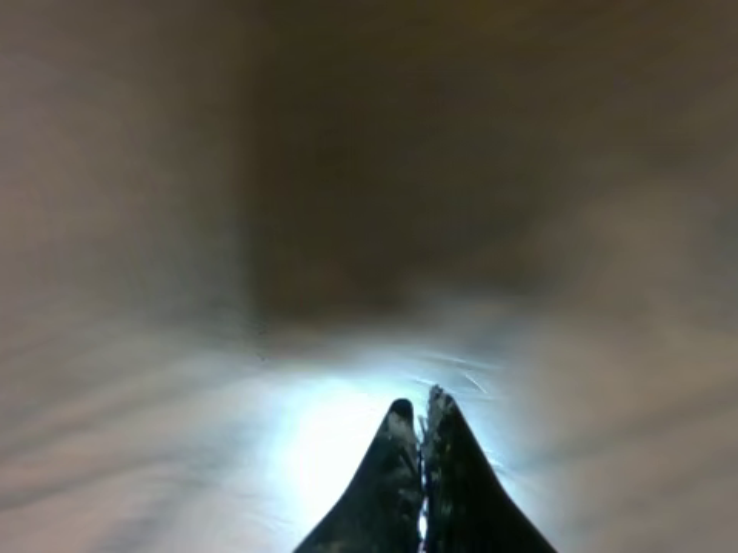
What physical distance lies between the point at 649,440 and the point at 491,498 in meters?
0.107

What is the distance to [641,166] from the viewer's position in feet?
0.421

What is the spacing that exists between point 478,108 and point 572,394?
0.273 ft

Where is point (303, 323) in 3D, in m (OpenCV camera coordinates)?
(-0.017, 0.012, 0.134)

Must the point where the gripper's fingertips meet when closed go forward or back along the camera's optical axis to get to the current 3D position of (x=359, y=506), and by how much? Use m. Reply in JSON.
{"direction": "back", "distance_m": 0.035}

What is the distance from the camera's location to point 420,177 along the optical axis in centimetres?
12.9

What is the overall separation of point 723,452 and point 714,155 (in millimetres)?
88

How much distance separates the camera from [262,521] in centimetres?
14.2

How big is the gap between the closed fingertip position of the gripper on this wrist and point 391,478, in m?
0.030

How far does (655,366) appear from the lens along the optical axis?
0.136 m

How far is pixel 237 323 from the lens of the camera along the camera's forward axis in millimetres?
134

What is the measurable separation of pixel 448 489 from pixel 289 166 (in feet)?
0.297

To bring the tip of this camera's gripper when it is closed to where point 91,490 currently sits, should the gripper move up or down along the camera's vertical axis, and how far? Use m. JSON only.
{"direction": "down", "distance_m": 0.023}

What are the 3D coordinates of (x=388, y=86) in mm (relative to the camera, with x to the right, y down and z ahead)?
(5, -48, 126)

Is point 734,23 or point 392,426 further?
point 734,23

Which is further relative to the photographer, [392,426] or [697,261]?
[697,261]

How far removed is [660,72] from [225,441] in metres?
0.153

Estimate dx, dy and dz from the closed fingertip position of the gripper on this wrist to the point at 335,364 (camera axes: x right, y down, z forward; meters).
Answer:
(-0.017, -0.011, 0.041)

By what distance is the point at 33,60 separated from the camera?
0.125 metres

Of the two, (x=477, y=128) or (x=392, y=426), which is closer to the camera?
(x=392, y=426)

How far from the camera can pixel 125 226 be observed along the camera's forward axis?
13.1 centimetres

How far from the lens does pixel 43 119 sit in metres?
0.127

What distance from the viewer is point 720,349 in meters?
0.135

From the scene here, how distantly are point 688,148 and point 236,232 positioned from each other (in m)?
0.123

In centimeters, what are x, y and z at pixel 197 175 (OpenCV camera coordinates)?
(-4.3, -2.5, 12.9)
